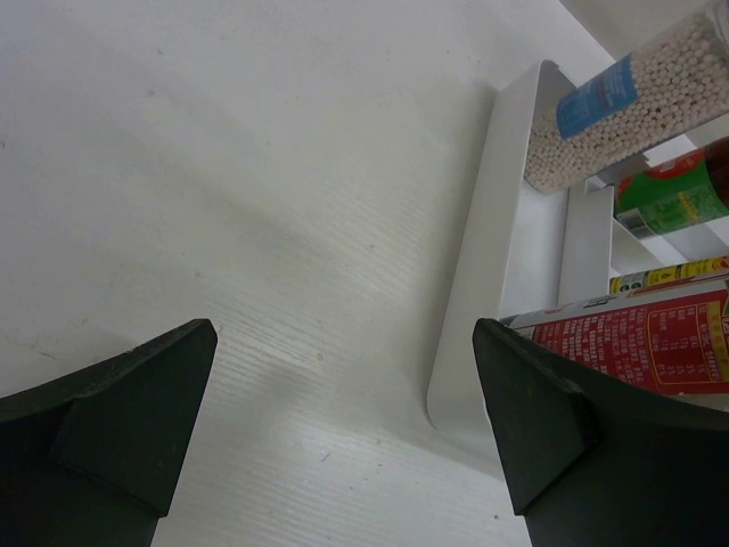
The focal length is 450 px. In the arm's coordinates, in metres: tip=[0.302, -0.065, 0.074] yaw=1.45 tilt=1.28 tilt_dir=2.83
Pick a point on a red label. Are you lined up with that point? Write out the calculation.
Red label: at (664, 347)
Going straight down, the gripper lands at: (270, 357)
Gap right in the image: about 0.112 m
Gap up in the image: about -0.003 m
Image right, in the arm's axes = (cos(yaw), sin(yaw)) = (cos(1.45), sin(1.45)) = (0.121, 0.993)
Image up, in the arm's axes = (-sin(yaw), cos(yaw)) = (-0.993, 0.121)
Move = gap right * image right + gap up * image up = 0.112 * (0.121, 0.993) + (-0.003) * (-0.993, 0.121) = (0.017, 0.111) m
New position = tip + move = (0.302, -0.065) + (0.017, 0.111) = (0.319, 0.046) m
Length of the move = sqrt(0.017^2 + 0.111^2) = 0.112 m
Lined up (within 0.02 m)? 0.112 >= 0.02, so no
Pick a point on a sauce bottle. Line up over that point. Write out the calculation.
Sauce bottle: at (679, 194)
Going straight down, the gripper lands at: (270, 357)
Gap right in the image: about 0.266 m
Gap up in the image: about 0.128 m
Image right, in the arm's axes = (cos(yaw), sin(yaw)) = (cos(1.45), sin(1.45)) = (0.121, 0.993)
Image up, in the arm's axes = (-sin(yaw), cos(yaw)) = (-0.993, 0.121)
Move = gap right * image right + gap up * image up = 0.266 * (0.121, 0.993) + 0.128 * (-0.993, 0.121) = (-0.095, 0.280) m
New position = tip + move = (0.302, -0.065) + (-0.095, 0.280) = (0.207, 0.215) m
Length of the move = sqrt((-0.095)^2 + 0.280^2) = 0.296 m
Already lined up (within 0.02 m)? 0.296 >= 0.02, so no
